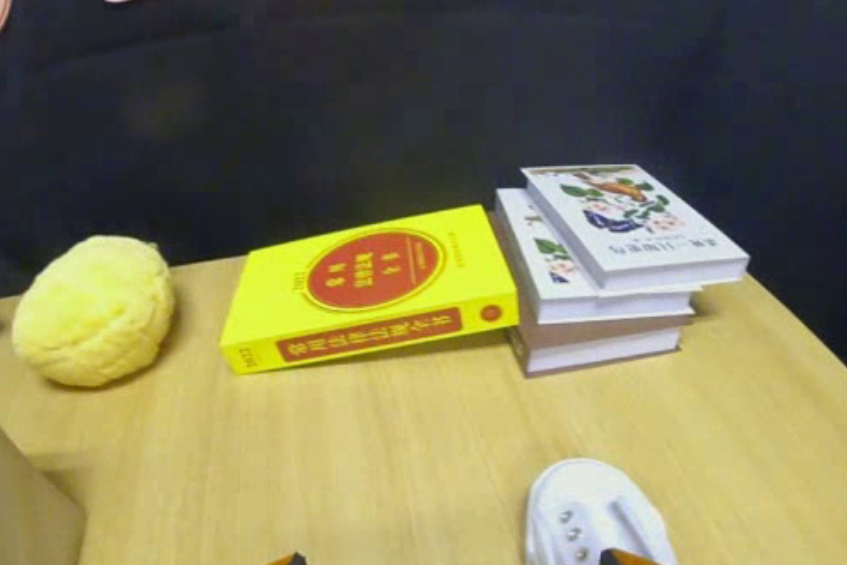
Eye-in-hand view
> If the yellow book rolls and bumps the round yellow plush, does the round yellow plush get pushed left or right as the camera sees it?
Left
> Which side of the round yellow plush needs a block so the white shoe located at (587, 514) can't slide sideways into it, right or left, from the camera's view?
Right
> Which is nearer the right edge of the frame, the yellow book or the white shoe?
The white shoe
> If a waterline drawn on the image rose steadily from its bottom edge, which of the white shoe or the yellow book would it reach last?
The yellow book
> If I tell someone to run a cable straight from the camera to one object, which needs more cable, the white shoe or the yellow book?
The yellow book
> If a gradient fades the image to black at its bottom edge, which of the white shoe or the round yellow plush would be dimmed more?
The white shoe
